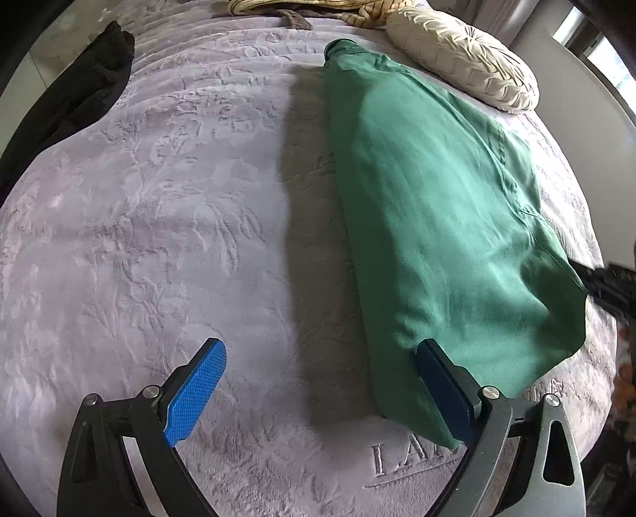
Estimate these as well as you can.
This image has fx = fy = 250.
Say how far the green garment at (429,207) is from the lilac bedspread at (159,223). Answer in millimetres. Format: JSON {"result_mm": 199}
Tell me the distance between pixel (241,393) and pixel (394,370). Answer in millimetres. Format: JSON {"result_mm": 97}
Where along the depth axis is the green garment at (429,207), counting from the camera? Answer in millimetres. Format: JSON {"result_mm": 138}
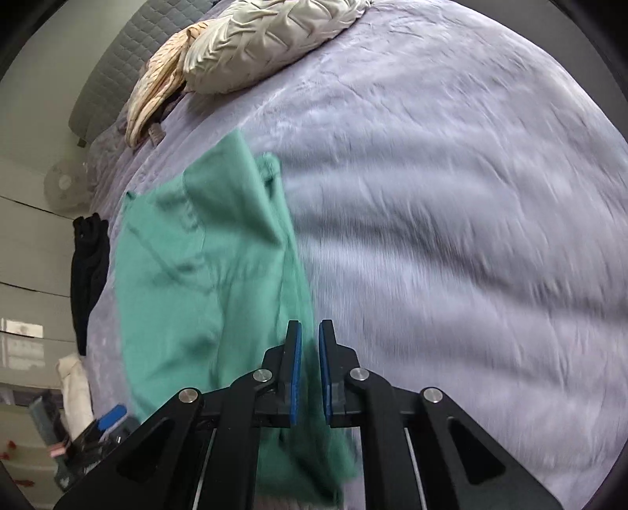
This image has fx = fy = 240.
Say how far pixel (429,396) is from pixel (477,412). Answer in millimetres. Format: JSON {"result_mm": 67}
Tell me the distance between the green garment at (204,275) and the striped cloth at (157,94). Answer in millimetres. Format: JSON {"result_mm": 606}
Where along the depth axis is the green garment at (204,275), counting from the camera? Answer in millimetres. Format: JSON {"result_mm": 179}
